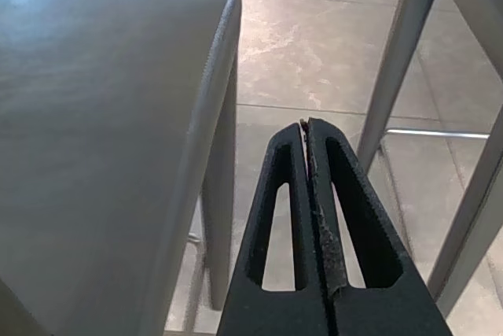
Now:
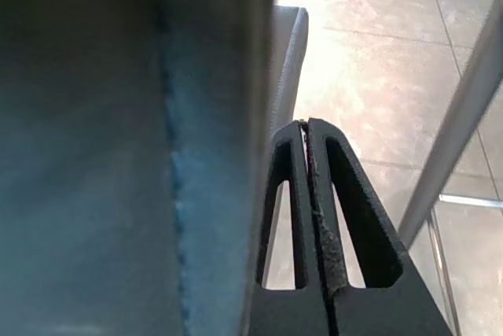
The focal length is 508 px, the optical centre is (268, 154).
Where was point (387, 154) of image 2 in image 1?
[344, 105]
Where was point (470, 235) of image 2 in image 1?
[421, 169]
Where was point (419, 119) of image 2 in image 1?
[373, 73]
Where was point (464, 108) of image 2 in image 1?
[400, 40]
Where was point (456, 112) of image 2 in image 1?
[393, 45]
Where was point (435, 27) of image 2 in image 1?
out of view
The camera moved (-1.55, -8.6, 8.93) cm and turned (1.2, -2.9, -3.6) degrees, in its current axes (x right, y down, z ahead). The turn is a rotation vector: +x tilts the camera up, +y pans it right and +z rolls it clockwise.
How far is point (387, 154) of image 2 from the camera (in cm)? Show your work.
Match in image 1: (344, 105)
Lens distortion: small
Corrected for the turn = (344, 105) rotated by (-1.2, 2.9, 3.6) degrees = (373, 121)
Disparity in y = 121 - 154 = -33 px
Pixels from centre = 121 - 154 = -33 px
Depth = (focal length * move down - pixels from centre * move ahead) / disparity = (508 * (-8.6) - (-33) * 8.93) / (-33) = (-4368.8 - (-294.69)) / (-33) = -4074.11 / (-33) = 123.5 cm
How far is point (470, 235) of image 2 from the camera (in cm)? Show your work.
Match in image 1: (421, 169)
Lens distortion: small
Corrected for the turn = (421, 169) rotated by (-1.2, 2.9, 3.6) degrees = (448, 191)
Disparity in y = 191 - 235 = -44 px
Pixels from centre = 191 - 154 = 37 px
Depth = (focal length * move down - pixels from centre * move ahead) / disparity = (508 * (-8.6) - 37 * 8.93) / (-44) = (-4368.8 - 330.41) / (-44) = -4699.21 / (-44) = 106.8 cm
